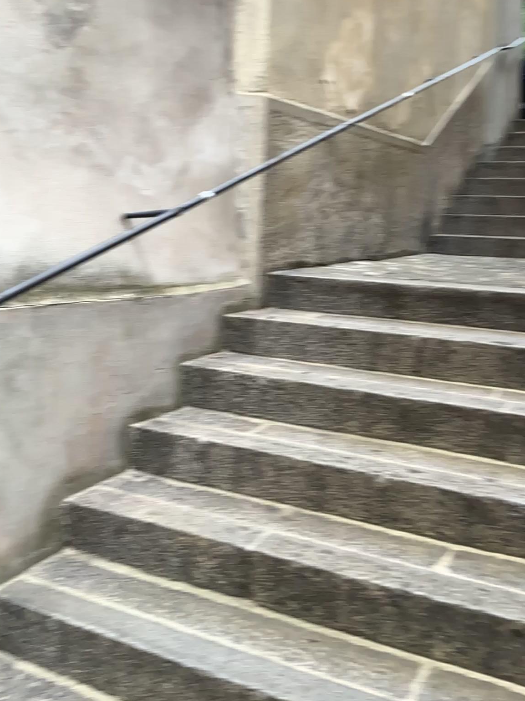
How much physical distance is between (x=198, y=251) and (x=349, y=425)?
3.33 feet

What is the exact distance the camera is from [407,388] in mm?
2463

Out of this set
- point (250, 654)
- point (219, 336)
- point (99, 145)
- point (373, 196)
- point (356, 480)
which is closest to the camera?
point (250, 654)

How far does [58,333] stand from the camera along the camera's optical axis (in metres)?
2.26

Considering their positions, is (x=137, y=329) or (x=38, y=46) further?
(x=137, y=329)

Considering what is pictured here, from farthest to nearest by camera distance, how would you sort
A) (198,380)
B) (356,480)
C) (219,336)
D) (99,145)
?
(219,336)
(198,380)
(99,145)
(356,480)

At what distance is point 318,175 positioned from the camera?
12.3 feet

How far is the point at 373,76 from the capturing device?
437 centimetres

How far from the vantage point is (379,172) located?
4535 millimetres

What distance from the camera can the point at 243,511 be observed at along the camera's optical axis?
2220 millimetres

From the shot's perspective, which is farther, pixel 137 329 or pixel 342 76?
pixel 342 76

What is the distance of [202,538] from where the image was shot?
206 cm

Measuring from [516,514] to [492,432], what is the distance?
35 centimetres

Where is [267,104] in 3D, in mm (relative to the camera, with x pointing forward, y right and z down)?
(3229, 22, -1115)

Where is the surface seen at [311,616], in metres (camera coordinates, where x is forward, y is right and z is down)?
(1.90, 0.13, 0.68)

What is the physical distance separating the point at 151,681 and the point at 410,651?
24.7 inches

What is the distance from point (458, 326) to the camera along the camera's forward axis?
271cm

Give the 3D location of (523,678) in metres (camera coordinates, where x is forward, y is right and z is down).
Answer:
(1.68, 0.59, 0.74)

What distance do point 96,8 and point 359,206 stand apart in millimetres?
2197

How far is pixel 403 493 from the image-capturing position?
6.83ft

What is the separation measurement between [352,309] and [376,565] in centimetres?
127

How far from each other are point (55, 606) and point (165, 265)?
4.23ft
